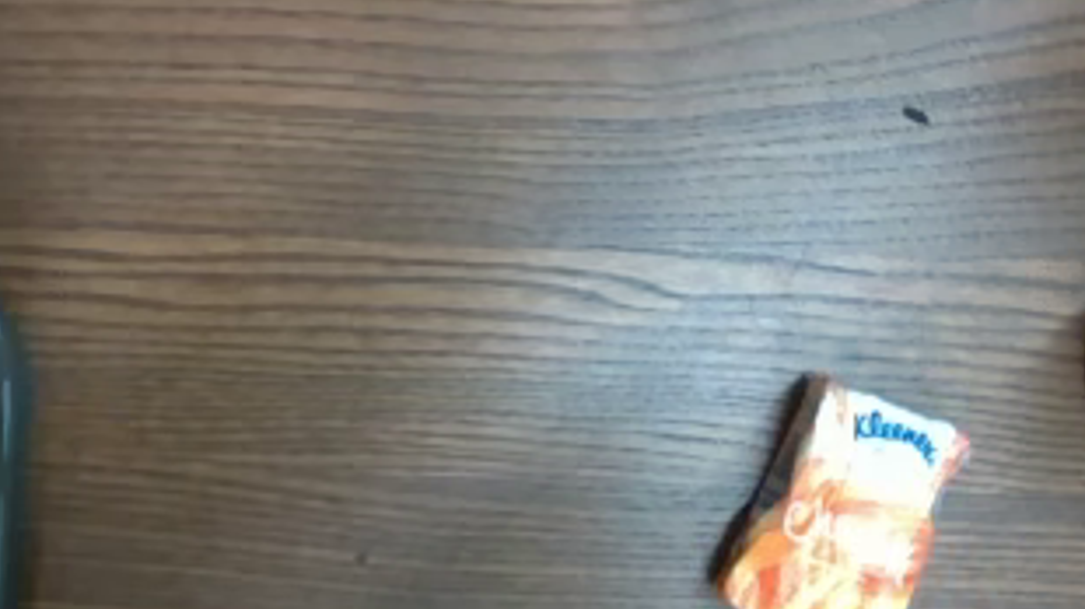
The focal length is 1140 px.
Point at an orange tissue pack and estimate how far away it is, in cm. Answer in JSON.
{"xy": [838, 526], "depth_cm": 32.5}
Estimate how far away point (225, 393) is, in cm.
34.8
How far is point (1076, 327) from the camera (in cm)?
35.9
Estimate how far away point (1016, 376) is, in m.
0.358
